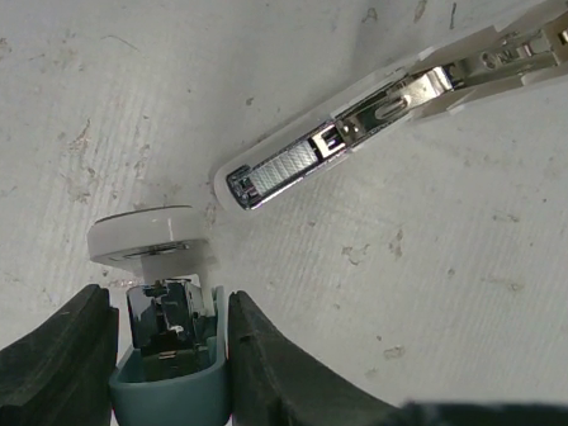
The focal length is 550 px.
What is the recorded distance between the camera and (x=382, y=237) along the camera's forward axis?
297 mm

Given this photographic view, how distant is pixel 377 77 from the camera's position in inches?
10.73

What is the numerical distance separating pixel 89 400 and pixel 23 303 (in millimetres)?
193

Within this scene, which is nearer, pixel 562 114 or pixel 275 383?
pixel 275 383

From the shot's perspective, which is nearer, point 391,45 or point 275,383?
point 275,383

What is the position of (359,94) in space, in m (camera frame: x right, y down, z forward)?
(0.035, -0.056, 0.275)

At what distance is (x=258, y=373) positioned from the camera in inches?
3.48

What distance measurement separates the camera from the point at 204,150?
275mm

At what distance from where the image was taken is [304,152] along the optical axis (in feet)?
0.844

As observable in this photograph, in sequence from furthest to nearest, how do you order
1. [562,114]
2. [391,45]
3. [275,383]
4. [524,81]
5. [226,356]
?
1. [562,114]
2. [391,45]
3. [524,81]
4. [226,356]
5. [275,383]

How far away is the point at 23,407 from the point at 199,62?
0.743 ft

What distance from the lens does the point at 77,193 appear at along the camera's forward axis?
26.6cm

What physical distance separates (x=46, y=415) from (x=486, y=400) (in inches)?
11.63

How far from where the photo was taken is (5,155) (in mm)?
257

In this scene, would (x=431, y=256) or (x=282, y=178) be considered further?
(x=431, y=256)

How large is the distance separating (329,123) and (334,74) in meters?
0.038

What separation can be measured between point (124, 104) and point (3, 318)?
129mm

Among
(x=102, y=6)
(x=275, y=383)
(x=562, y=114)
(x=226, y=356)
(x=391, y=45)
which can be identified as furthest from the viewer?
(x=562, y=114)

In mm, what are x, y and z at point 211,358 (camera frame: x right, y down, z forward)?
(-17, 34, 128)

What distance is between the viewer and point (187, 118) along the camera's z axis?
27.1cm

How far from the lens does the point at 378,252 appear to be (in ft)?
0.976

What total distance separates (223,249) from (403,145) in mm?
105

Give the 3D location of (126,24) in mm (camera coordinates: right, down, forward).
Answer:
(-76, -91, 260)
